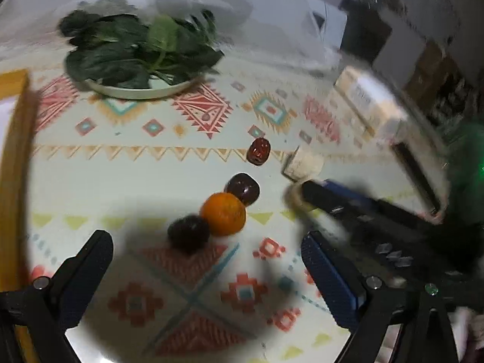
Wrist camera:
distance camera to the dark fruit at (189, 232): 15.0 cm
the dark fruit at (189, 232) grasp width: 3.0 cm
